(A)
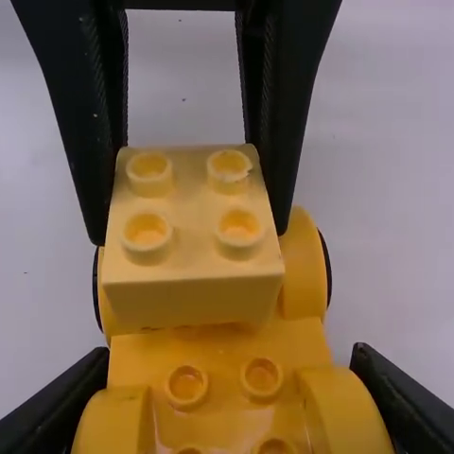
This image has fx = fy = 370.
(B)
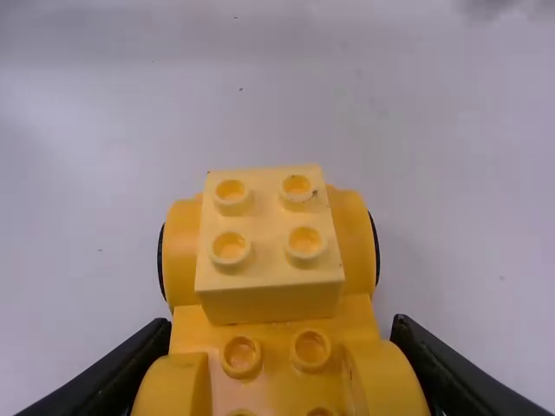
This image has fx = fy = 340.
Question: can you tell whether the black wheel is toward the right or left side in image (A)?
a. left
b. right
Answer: b. right

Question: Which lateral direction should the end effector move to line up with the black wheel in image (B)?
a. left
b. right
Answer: a. left

